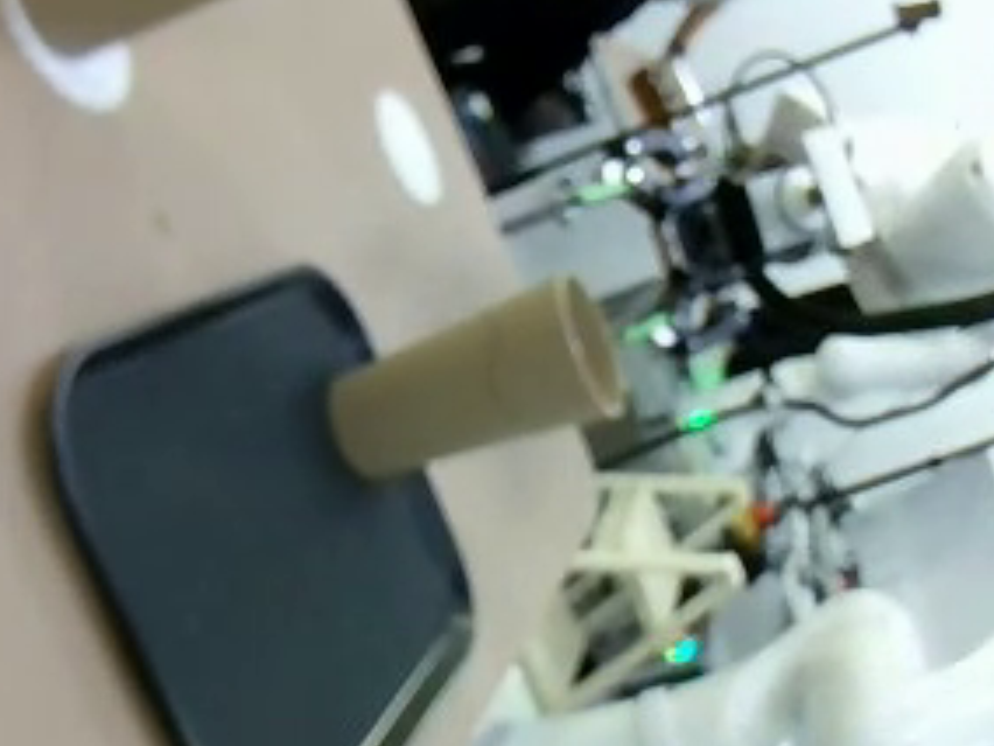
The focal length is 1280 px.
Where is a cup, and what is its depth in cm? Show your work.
Location: (526, 365)
Edge pixels: (332, 431), (611, 338)
Apparent span = √((611 - 332)² + (431 - 338)²) = 294 px
True span ≈ 17.3 cm
Depth = focal length × true span / apparent span = 1280 × 17.3 / 294 = 75.3 cm
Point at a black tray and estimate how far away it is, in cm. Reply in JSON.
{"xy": [285, 593], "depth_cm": 64.6}
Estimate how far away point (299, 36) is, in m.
0.906
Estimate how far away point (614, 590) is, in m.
2.438
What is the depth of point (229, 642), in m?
0.585
